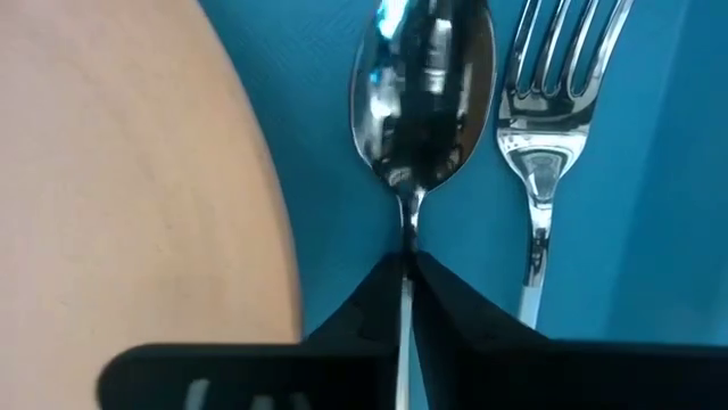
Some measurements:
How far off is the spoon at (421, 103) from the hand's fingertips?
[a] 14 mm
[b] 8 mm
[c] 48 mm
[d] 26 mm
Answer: c
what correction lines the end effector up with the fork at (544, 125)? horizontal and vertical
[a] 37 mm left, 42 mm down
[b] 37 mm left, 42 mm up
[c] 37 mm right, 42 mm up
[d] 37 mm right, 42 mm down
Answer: c
